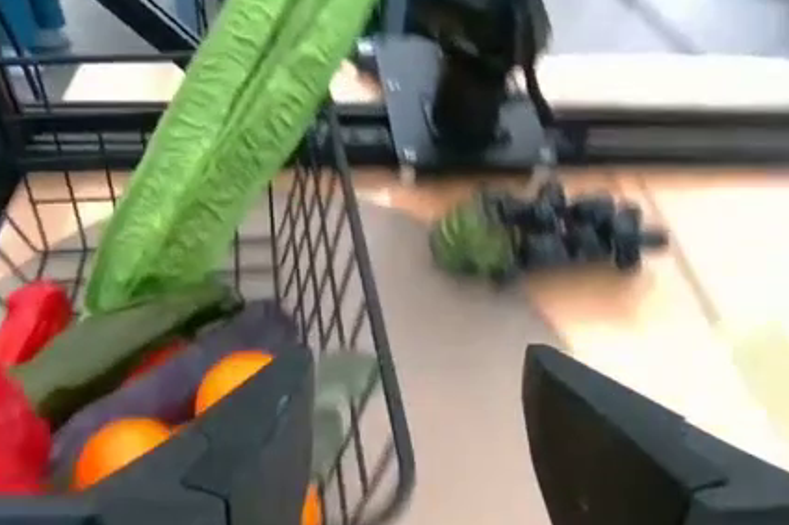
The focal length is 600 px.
**Question:** Sideways and up-down adjustment to point the claw at the bean pod @ (251, 127)? Reply in plain English.
**Answer:** To aim the arm at the bean pod @ (251, 127), jog it 2.5 in to the left and 0.9 in up.

**Question:** Would a 20 in advance of the TCP along its approach vector fall short of the bean pod @ (251, 127)?
**Answer:** no

